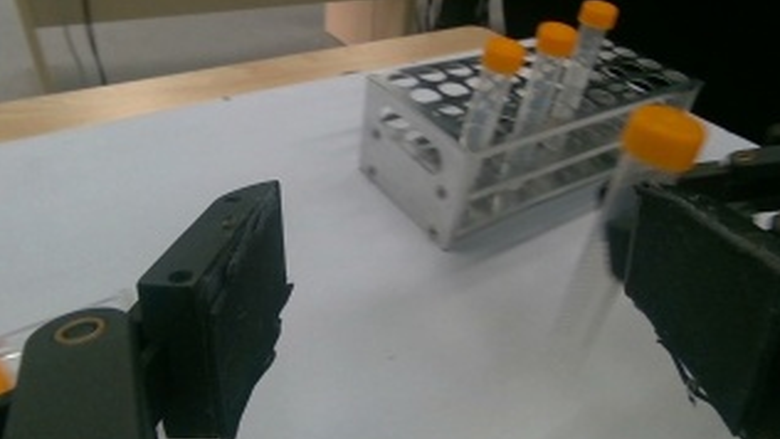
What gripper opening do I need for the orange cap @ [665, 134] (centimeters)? 1.9 cm
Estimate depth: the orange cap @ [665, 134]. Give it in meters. 0.145 m
